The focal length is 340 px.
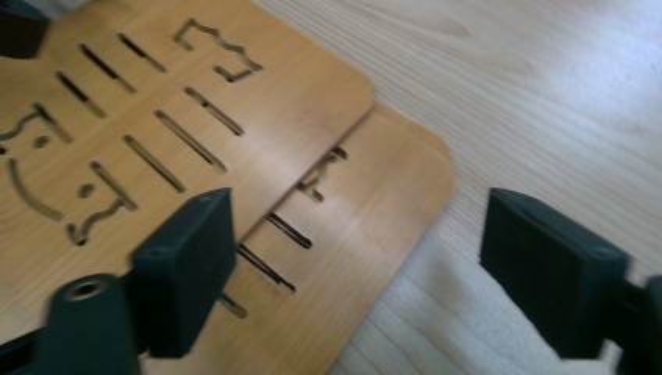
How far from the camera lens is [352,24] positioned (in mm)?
160

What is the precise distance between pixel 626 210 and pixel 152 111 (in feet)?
0.595

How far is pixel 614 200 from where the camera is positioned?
12.2cm

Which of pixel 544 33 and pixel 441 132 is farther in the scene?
pixel 544 33

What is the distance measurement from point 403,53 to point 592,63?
0.270 ft

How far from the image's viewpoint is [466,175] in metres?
0.127

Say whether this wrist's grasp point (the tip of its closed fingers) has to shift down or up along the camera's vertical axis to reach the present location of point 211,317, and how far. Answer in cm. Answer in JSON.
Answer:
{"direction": "down", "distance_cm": 3.1}

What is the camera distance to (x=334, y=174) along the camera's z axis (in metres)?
0.120

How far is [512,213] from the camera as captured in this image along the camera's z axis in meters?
0.078

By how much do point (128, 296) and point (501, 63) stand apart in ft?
0.526

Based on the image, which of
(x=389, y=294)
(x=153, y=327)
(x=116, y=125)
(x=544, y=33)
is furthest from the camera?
(x=544, y=33)

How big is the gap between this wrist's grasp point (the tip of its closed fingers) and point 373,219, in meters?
0.006

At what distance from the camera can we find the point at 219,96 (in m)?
0.135

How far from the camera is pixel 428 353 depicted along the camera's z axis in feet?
0.339

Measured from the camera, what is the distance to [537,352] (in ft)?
0.337

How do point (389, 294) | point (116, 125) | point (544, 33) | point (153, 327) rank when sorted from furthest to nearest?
point (544, 33) > point (116, 125) > point (389, 294) > point (153, 327)

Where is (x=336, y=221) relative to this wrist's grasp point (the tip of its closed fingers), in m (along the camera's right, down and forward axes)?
(-0.007, 0.003, 0.001)

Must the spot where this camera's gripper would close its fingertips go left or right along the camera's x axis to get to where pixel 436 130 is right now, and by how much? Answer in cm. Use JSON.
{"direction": "right", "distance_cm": 3.3}

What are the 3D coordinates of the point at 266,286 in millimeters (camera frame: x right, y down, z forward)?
(-20, 31, 105)

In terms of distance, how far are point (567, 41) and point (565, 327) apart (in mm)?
143

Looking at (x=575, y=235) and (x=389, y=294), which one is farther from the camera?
(x=389, y=294)

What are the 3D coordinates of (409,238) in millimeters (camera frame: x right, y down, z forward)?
(26, 16, 110)

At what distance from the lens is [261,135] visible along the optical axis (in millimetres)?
127

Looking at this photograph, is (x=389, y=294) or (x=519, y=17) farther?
(x=519, y=17)

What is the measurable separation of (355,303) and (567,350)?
0.053m

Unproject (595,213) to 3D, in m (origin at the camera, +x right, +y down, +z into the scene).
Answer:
(0.095, 0.009, 0.120)
